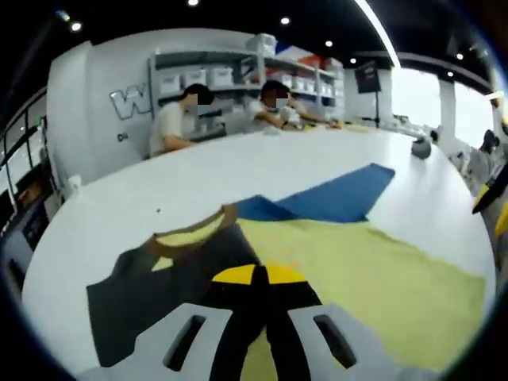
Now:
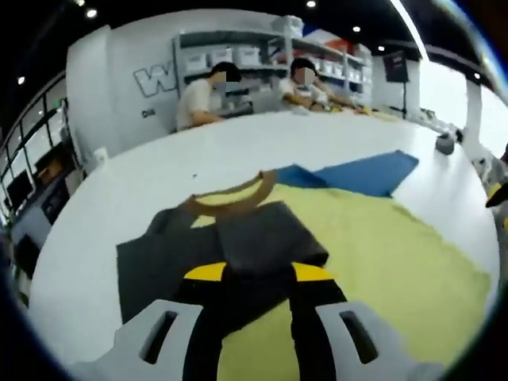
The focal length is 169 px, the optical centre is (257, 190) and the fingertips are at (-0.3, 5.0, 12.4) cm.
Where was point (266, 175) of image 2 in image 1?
[228, 210]
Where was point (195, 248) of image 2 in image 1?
[155, 293]
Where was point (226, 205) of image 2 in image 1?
[186, 246]
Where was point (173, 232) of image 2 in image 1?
[135, 275]
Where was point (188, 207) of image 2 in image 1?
[150, 248]
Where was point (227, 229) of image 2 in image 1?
[185, 272]
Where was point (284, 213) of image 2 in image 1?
[245, 251]
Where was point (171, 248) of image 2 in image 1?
[134, 292]
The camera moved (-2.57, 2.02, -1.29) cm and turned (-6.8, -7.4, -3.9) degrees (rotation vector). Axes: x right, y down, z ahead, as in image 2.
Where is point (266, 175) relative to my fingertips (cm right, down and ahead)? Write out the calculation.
Same point in image 1: (228, 210)
Lens distortion: small
Without the rotation = (228, 210) rotated by (6.8, 7.4, 3.9) degrees = (250, 188)
Disparity in x = 250 - 266 = -16 px
Pixels from centre = 250 - 257 = -7 px
Depth = (focal length · move right - pixels from centre · move ahead) / disparity = (169 · (-2.57) - (-7) · (-1.29)) / (-16) = (-434.33 - 9.03) / (-16) = -443.36 / (-16) = 27.7 cm
Right of the camera = (x - centre x) · depth / focal length = (266 - 257) · 27.7 / 169 = 1.5 cm
Down from the camera = (y - centre y) · depth / focal length = (175 - 190) · 27.7 / 169 = -2.5 cm
Offset = (right, down, depth) - fingertips = (1.5, -2.5, 27.7) - (-0.3, 5.0, 12.4) = (1.8, -7.5, 15.3) cm
Between the fingers? no
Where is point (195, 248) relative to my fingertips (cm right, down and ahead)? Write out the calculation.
Same point in image 1: (155, 293)
Lens distortion: too large to triangulate
Depth ≈ 15.9 cm
Right of the camera ≈ -6.4 cm
Down from the camera ≈ 5.9 cm
Offset = (right, down, depth) - fingertips = (-6.4, 5.9, 15.9) - (-0.3, 5.0, 12.4) = (-6.1, 0.9, 3.5) cm
Between the fingers? no
